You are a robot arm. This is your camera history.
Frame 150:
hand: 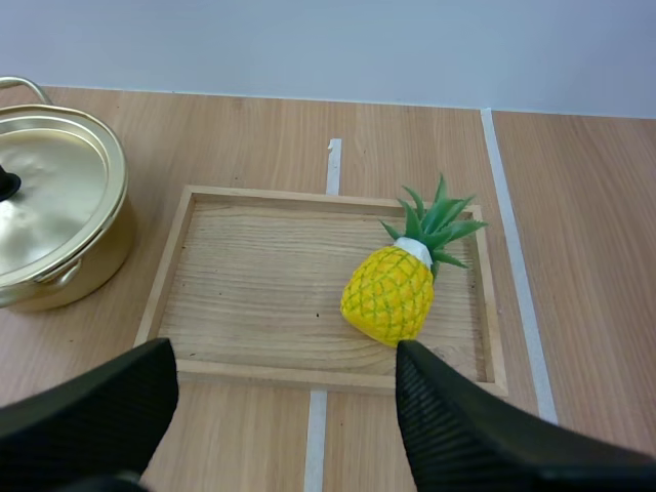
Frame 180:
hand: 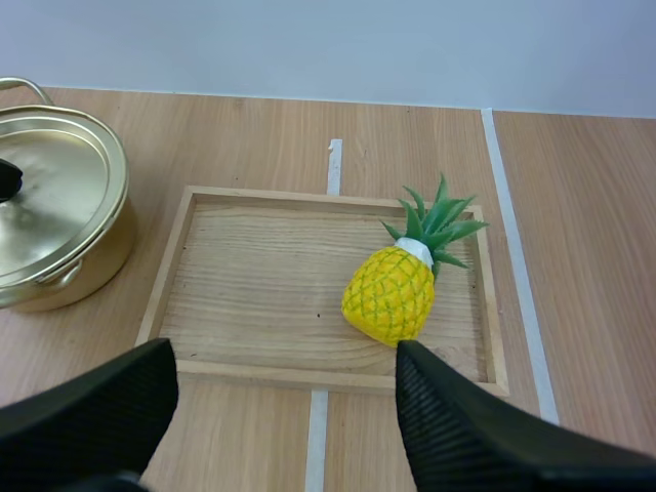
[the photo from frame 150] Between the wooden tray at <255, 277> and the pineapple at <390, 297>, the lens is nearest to the pineapple.
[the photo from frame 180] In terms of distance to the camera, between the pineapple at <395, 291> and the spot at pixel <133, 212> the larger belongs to the spot at pixel <133, 212>.
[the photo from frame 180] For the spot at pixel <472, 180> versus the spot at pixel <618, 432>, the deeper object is the spot at pixel <472, 180>.
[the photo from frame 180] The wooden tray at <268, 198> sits 345 millimetres from the camera.
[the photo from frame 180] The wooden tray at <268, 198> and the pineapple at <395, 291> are 148 millimetres apart.
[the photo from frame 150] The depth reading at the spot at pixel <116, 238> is 308 millimetres.
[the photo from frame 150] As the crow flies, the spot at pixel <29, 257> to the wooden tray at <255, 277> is 153 millimetres.
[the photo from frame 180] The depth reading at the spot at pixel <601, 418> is 281 millimetres.
